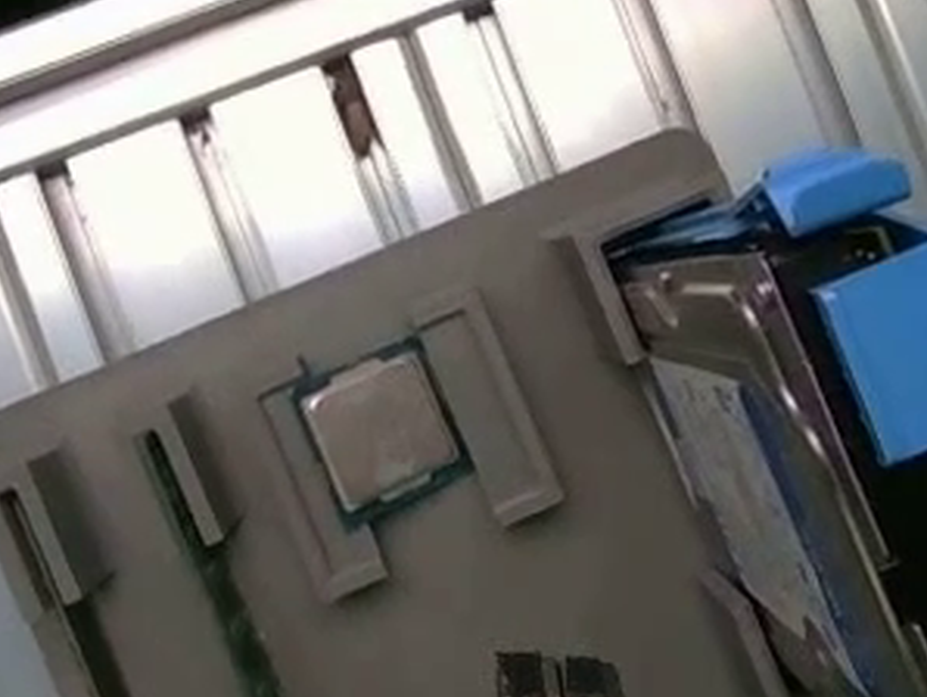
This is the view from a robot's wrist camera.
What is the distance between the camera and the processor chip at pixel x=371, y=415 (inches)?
About 12.1 in from the camera.

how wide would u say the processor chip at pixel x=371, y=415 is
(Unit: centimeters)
roughly 3.2 cm

